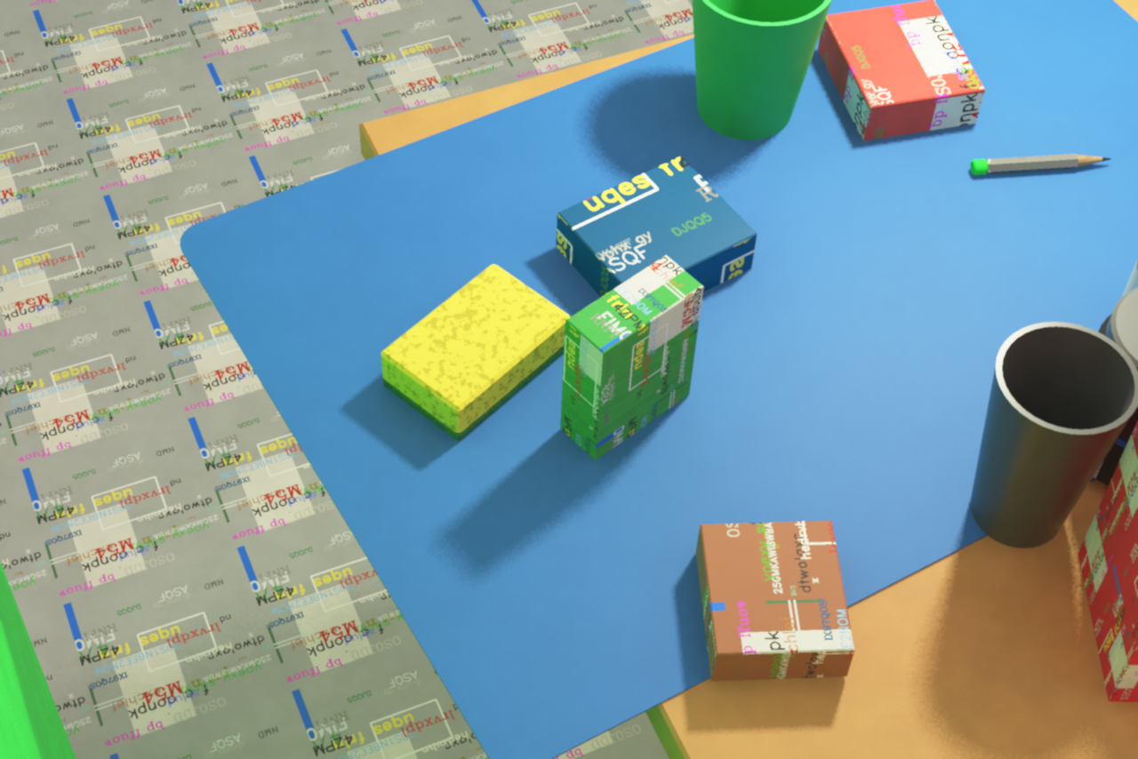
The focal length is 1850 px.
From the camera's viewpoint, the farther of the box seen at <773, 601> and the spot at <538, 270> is the spot at <538, 270>.
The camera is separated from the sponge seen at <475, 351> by 39.5 inches.
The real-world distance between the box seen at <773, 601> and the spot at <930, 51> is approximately 16.8 inches.
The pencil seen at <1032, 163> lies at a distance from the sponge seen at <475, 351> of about 15.0 inches.
